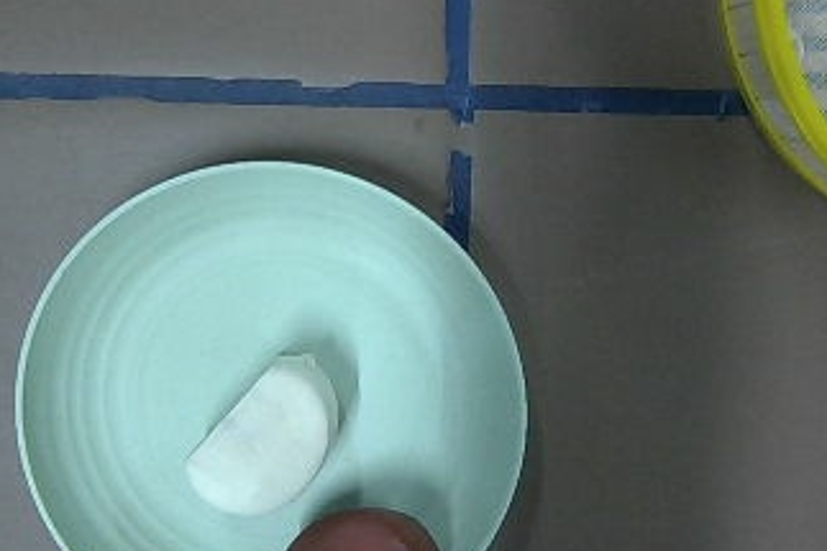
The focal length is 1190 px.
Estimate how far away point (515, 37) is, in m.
0.47
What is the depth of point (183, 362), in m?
0.48
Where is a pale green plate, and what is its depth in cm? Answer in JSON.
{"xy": [234, 267], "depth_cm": 47.9}
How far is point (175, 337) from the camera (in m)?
0.48
